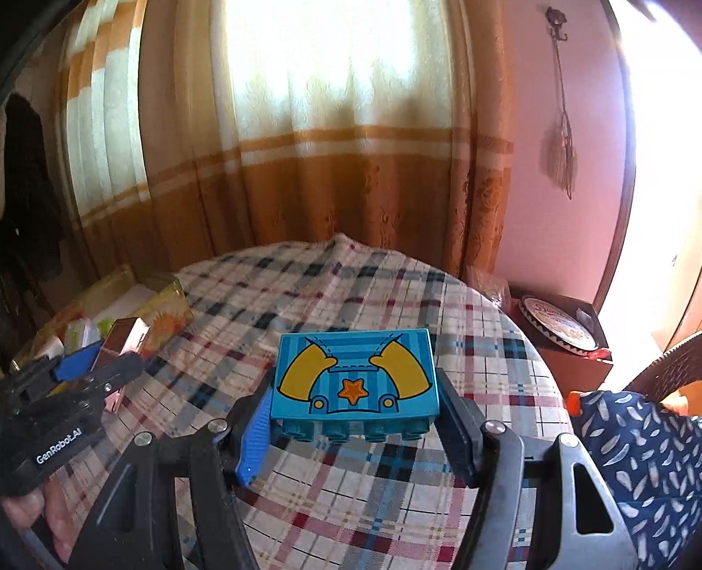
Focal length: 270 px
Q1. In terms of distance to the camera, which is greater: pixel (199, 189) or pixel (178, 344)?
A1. Pixel (199, 189).

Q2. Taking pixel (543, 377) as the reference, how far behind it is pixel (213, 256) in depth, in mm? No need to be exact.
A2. Pixel (213, 256) is 618 millimetres farther back.

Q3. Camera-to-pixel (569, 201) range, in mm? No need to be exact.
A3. About 545 millimetres from the camera.

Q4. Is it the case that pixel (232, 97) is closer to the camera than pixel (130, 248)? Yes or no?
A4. yes

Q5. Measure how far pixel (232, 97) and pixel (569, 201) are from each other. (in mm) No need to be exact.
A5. Just about 932 millimetres.

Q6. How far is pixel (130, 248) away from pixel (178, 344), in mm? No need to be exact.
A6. My estimate is 977 millimetres.

